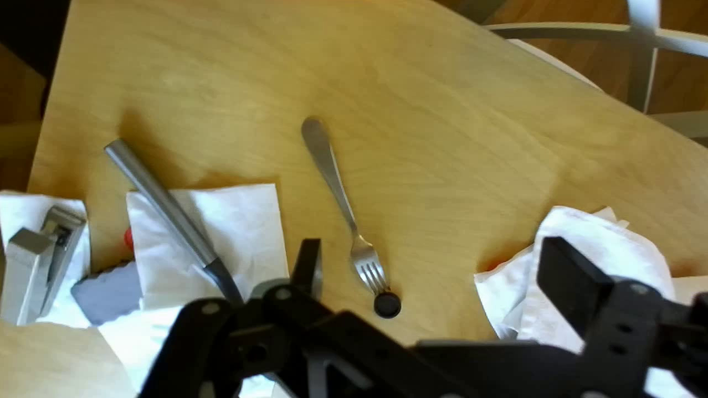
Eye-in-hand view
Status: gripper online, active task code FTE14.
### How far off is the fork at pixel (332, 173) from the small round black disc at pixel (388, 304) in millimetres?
Around 165 millimeters.

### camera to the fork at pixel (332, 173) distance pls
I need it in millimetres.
Approximately 415 millimeters.

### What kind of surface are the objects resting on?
They are resting on a light-coloured wooden tabletop.

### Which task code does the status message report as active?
The active task code is FTE14.

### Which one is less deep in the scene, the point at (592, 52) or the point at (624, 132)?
Looks like the point at (624, 132).

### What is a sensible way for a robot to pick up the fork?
Grip it gently by the handle.

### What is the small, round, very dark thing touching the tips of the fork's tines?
It is a small black disc-shaped object.

